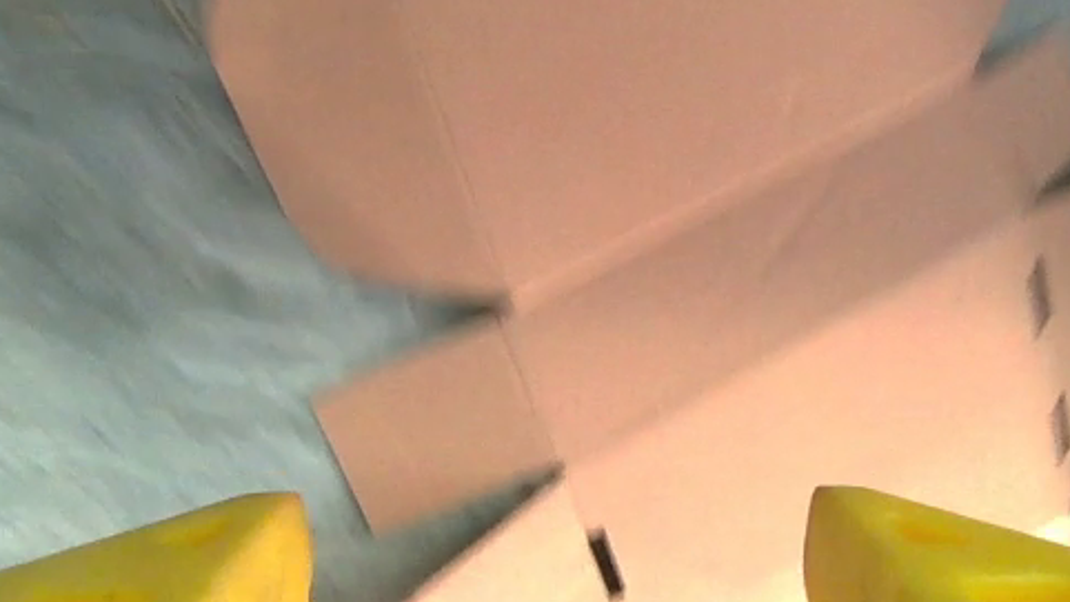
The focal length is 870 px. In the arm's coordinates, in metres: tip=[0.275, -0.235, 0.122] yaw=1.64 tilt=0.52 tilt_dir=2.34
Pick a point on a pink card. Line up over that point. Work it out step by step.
Pink card: at (709, 121)
Spot straight below the gripper: (360, 320)
Gap right in the picture: about 0.078 m
Gap up in the picture: about 0.042 m
Picture right, in the arm's axes = (cos(yaw), sin(yaw)) = (cos(1.64), sin(1.64)) = (-0.069, 0.998)
Picture up, in the arm's axes = (-sin(yaw), cos(yaw)) = (-0.998, -0.069)
Move = gap right * picture right + gap up * picture up = 0.078 * (-0.069, 0.998) + 0.042 * (-0.998, -0.069) = (-0.047, 0.075) m
Goal = tip + move = (0.275, -0.235) + (-0.047, 0.075) = (0.228, -0.160) m
Length of the move = sqrt((-0.047)^2 + 0.075^2) = 0.089 m
Lined up before the move (within 0.02 m)? 0.089 >= 0.02, so no
